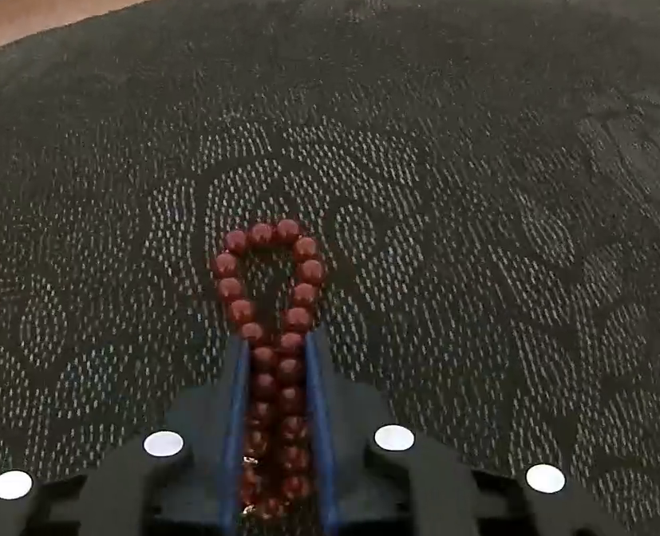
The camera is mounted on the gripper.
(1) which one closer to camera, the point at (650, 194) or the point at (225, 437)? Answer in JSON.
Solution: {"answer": "point at (225, 437)"}
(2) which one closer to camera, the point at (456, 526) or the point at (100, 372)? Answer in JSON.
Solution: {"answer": "point at (456, 526)"}
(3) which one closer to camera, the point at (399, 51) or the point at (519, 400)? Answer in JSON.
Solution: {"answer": "point at (519, 400)"}
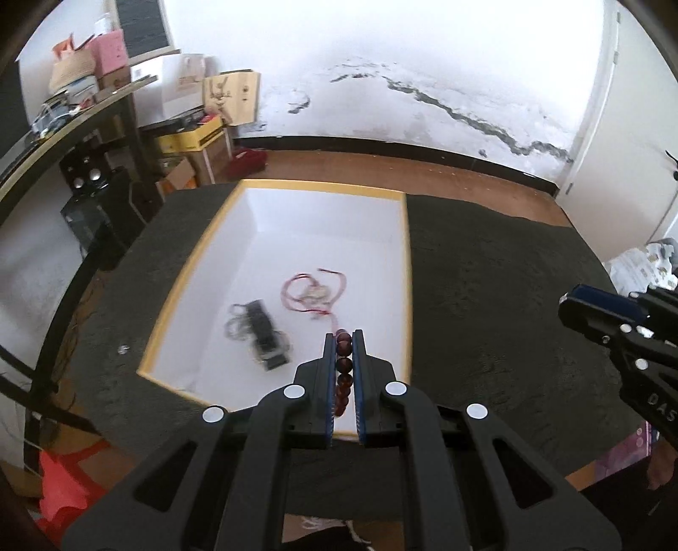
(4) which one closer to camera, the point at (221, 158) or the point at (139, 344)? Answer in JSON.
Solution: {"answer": "point at (139, 344)"}
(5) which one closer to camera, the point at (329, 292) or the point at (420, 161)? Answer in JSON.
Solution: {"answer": "point at (329, 292)"}
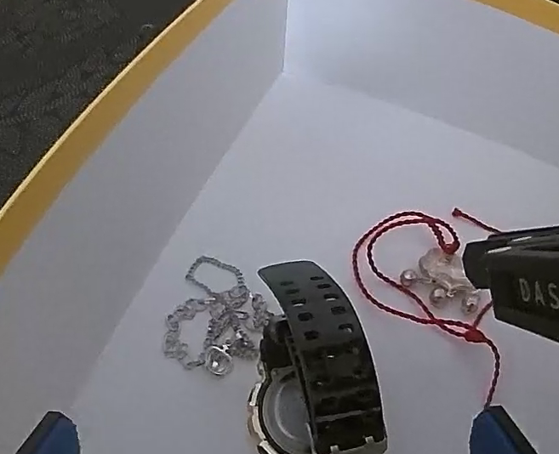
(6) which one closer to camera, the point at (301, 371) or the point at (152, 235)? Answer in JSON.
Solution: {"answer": "point at (301, 371)"}
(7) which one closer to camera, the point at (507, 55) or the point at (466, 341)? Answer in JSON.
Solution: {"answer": "point at (466, 341)"}
